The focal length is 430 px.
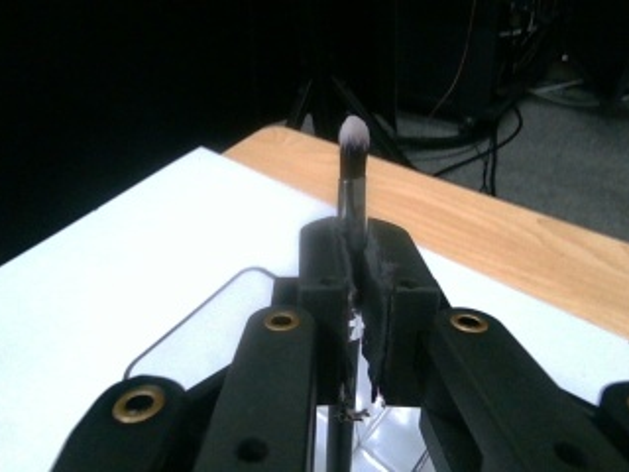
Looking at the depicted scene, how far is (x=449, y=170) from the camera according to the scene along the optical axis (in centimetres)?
139.6

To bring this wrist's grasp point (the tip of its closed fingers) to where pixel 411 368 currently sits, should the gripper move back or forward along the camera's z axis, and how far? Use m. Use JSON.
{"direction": "back", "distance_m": 0.034}

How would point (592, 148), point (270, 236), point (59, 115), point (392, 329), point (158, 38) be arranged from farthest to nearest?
point (592, 148) → point (158, 38) → point (59, 115) → point (270, 236) → point (392, 329)

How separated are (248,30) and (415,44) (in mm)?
574

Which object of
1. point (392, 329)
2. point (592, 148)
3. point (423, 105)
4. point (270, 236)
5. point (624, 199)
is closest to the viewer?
point (392, 329)

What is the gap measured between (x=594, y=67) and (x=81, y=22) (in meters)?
1.606

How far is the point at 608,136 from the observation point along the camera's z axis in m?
1.401

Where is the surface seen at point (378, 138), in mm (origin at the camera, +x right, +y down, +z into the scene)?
(203, -310, 1366)

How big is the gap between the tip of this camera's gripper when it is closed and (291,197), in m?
0.261

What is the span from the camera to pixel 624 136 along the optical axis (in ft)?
4.551

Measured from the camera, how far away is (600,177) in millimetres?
1262

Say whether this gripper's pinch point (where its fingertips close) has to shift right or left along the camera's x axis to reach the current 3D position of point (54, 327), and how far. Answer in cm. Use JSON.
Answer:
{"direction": "left", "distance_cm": 19.2}

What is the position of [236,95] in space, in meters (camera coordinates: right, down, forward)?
(-0.228, -0.412, 1.248)

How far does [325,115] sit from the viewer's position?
1.419m

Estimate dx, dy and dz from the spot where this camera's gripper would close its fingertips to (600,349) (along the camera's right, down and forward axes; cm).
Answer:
(14.4, 5.3, 11.4)

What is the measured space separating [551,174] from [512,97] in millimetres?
379

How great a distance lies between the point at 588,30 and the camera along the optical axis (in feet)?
5.040

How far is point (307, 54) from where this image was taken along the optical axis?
4.224ft

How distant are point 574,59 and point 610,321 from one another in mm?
1797

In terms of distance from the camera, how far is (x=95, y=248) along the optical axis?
0.359m

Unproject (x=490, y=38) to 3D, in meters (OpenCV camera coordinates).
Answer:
(0.536, -0.603, 1.304)

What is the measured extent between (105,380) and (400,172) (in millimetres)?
296

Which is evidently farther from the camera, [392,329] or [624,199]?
[624,199]

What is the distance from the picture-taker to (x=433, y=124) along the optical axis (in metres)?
1.614

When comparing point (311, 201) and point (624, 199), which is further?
point (624, 199)

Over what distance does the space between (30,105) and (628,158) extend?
1.600 metres
